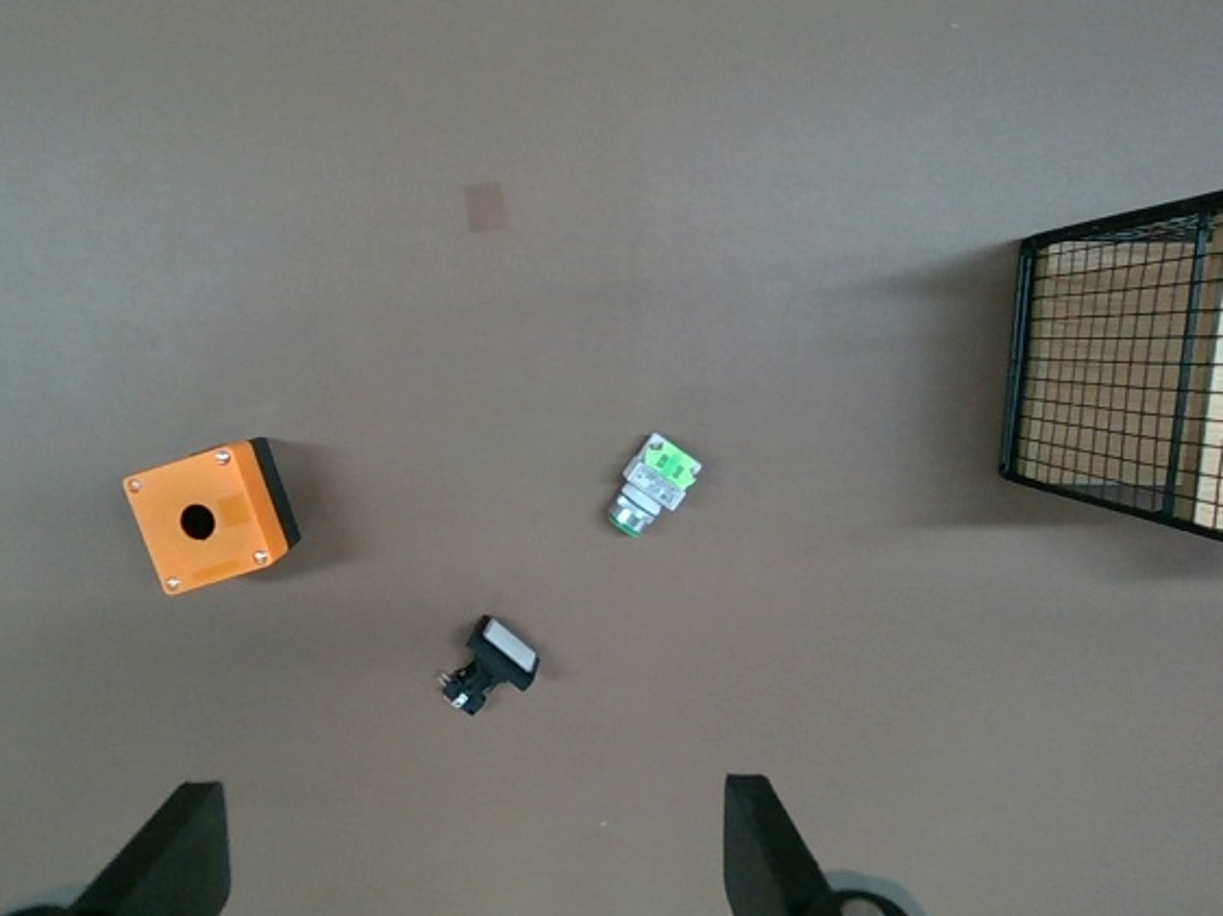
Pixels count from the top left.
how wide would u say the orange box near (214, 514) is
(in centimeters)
around 8.6 cm
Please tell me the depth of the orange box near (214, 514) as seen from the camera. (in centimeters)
around 50.3 cm
